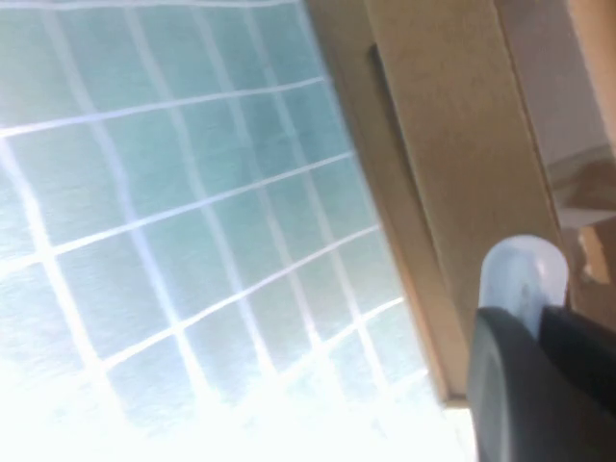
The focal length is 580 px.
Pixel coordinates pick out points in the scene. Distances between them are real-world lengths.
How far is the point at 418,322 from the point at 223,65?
0.664ft

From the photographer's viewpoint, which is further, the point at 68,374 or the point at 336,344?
the point at 336,344

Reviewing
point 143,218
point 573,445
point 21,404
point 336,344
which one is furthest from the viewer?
point 336,344

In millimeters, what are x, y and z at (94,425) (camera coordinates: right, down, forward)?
(-79, 72, 225)

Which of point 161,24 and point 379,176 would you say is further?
point 379,176

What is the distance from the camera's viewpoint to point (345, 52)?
36.9 centimetres

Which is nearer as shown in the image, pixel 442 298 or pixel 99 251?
pixel 99 251

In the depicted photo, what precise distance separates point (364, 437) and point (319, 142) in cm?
17.5

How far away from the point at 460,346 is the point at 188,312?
189mm

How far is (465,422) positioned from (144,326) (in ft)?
0.820

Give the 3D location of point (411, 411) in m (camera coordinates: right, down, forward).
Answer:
(0.069, 0.108, 0.362)

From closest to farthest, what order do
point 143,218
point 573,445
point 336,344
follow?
point 573,445 → point 143,218 → point 336,344

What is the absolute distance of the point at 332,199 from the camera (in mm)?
356

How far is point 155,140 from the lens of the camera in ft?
0.899

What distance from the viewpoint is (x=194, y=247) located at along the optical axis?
276 mm

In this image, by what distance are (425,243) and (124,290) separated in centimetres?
20.0

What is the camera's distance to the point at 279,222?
0.319 meters

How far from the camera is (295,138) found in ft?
1.131

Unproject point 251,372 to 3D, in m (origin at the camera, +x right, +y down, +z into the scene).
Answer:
(-0.024, 0.065, 0.283)

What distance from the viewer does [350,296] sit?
347 mm

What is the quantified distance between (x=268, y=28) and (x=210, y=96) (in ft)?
0.241

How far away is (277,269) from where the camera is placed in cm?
31.0

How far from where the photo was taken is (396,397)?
1.165ft
